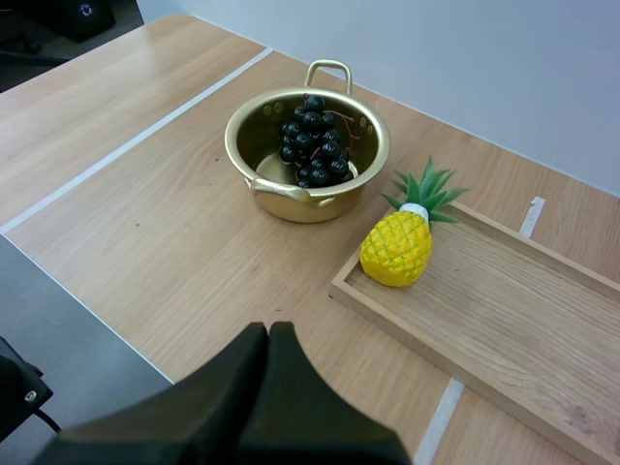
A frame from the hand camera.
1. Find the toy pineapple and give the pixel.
(397, 245)
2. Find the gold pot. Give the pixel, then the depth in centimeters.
(307, 156), 39.8 cm
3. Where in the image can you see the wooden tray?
(504, 321)
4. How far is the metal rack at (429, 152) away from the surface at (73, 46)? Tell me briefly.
I don't see any metal rack in this image.
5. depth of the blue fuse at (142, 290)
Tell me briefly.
I don't see a blue fuse.
